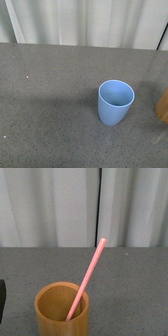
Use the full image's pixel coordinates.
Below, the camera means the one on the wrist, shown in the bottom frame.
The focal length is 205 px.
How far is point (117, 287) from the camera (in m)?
0.506
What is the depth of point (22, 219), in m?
0.628
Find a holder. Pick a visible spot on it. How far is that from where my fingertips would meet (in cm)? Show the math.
Where the fingertips would meet: pixel (85, 285), depth ≈ 10.0 cm
Holder: pixel (61, 322), depth ≈ 27.4 cm
Forward = object depth - fingertip depth = 27.4 - 10.0 = 17.4 cm
Right of the fingertips ≈ -1.8 cm
Down from the fingertips ≈ 8.8 cm
Distance = sqrt(forward^2 + right^2 + down^2) = sqrt(17.4^2 + (-1.8)^2 + 8.8^2) = 19.6 cm
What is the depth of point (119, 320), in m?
0.423
